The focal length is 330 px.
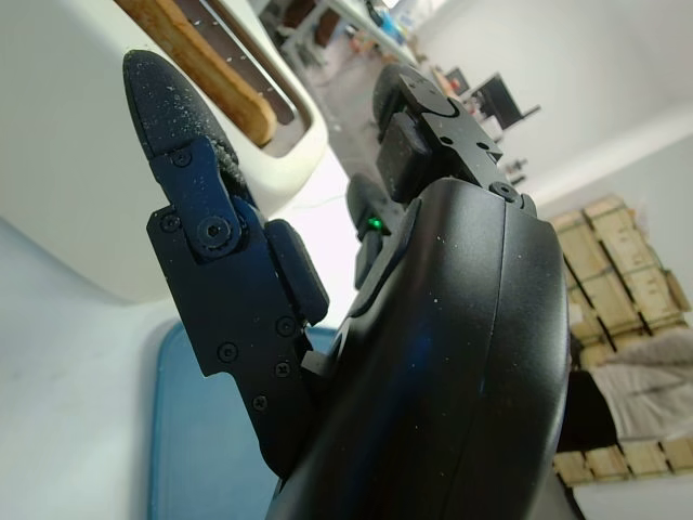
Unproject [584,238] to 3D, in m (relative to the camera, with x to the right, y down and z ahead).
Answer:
(1.753, -0.110, 2.271)

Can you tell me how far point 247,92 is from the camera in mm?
156

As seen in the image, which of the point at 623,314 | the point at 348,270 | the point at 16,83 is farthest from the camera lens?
the point at 623,314

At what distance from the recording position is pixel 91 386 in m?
0.19

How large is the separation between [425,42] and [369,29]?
74.08 inches

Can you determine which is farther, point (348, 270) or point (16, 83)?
point (348, 270)

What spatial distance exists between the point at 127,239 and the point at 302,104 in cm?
14.0

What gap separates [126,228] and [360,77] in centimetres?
258.5

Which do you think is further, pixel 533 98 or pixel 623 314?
pixel 533 98

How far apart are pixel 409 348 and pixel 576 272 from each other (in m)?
2.79

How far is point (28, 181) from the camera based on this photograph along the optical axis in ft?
0.53

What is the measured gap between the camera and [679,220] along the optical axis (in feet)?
6.83

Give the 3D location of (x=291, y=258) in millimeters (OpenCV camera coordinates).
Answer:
(-10, 1, 73)

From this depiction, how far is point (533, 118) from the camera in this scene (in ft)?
8.93

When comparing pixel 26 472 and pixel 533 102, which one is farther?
pixel 533 102

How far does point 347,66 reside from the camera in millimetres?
2418

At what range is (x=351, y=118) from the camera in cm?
242.5

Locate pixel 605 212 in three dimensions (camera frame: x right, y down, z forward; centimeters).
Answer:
(185.7, -28.5, 220.6)

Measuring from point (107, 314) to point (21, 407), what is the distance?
6.6 centimetres

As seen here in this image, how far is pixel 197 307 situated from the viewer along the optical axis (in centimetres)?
6.9

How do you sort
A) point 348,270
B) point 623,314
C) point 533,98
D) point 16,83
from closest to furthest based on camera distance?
point 16,83 < point 348,270 < point 623,314 < point 533,98

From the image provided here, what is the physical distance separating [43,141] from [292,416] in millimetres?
170

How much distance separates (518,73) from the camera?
8.978ft
